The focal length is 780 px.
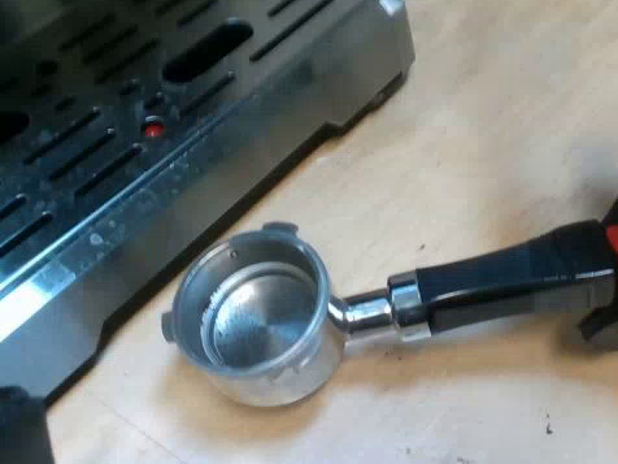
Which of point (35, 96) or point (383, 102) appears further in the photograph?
point (383, 102)

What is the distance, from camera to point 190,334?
0.303m

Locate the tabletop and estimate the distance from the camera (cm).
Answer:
(500, 98), 45.0 cm

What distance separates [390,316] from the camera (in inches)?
11.74

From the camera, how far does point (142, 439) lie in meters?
0.318

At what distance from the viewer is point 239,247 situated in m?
0.320

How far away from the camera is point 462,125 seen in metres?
0.436

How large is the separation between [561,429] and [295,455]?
4.28 inches

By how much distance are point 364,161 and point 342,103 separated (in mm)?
33

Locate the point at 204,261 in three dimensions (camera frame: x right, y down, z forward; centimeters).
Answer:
(-4.2, 1.2, 31.7)

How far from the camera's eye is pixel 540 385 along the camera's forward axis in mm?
329

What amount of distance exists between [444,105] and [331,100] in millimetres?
80

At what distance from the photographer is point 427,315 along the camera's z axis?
0.953 ft

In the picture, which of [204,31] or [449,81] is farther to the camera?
[449,81]

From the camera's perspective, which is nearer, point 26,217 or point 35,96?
point 26,217

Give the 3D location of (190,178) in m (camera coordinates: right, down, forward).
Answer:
(-0.051, -0.023, 0.344)

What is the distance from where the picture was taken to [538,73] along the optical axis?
0.464m

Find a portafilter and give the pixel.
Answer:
(261, 320)

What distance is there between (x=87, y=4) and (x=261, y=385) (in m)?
0.232
